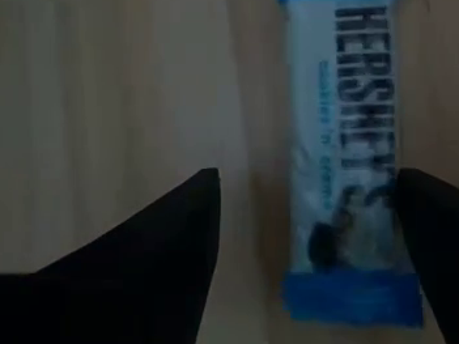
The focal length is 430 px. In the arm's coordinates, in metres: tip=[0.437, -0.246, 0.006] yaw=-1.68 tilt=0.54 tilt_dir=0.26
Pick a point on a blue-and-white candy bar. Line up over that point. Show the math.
Blue-and-white candy bar: pixel (348, 139)
Going straight down, the gripper lands at: (313, 186)
Error right in the image ≈ 0.009 m
Error up in the image ≈ 0.011 m
Image right, in the arm's axes = (cos(yaw), sin(yaw)) = (cos(-1.68), sin(-1.68)) = (-0.109, -0.994)
Image up, in the arm's axes = (-sin(yaw), cos(yaw)) = (0.994, -0.109)
Move = error right × image right + error up × image up = 0.009 × (-0.109, -0.994) + 0.011 × (0.994, -0.109) = (0.010, -0.010) m
New position = tip + move = (0.437, -0.246) + (0.010, -0.010) = (0.447, -0.256) m
Length of the move = √(0.010² + (-0.010)²) = 0.014 m
Lined up before moving (within 0.02 m)? 0.014 < 0.02, so yes
